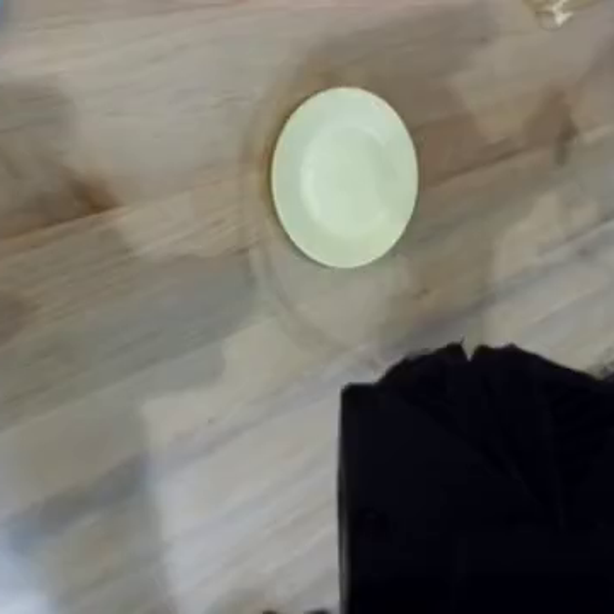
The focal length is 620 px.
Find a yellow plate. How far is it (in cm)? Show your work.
Pixel: (347, 176)
Edge pixels: (344, 87), (344, 268)
Apparent size = 268 - 87 = 181 px
True size ≈ 11.6 cm
Depth = focal length × true size / apparent size = 620 × 11.6 / 181 = 39.7 cm
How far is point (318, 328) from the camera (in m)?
0.417
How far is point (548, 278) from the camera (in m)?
0.546
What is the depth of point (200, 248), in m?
0.364
